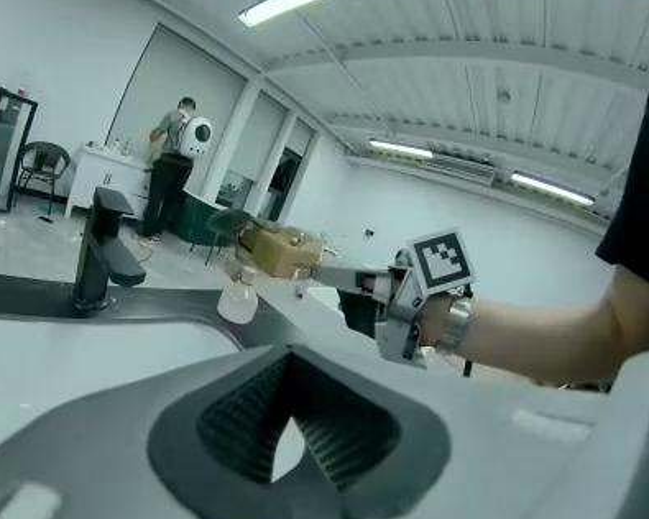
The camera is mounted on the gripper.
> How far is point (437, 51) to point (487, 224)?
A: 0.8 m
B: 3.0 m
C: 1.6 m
B
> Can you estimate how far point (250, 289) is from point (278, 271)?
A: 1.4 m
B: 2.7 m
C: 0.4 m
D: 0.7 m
B
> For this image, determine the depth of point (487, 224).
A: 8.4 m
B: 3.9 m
B
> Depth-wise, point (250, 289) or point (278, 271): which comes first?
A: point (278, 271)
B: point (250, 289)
B
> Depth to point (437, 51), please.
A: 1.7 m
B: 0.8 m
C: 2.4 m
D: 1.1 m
A
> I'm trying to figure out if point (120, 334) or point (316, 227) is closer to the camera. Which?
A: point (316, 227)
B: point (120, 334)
B
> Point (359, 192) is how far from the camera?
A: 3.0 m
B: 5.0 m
B
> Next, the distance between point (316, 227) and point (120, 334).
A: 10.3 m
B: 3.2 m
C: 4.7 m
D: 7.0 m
C
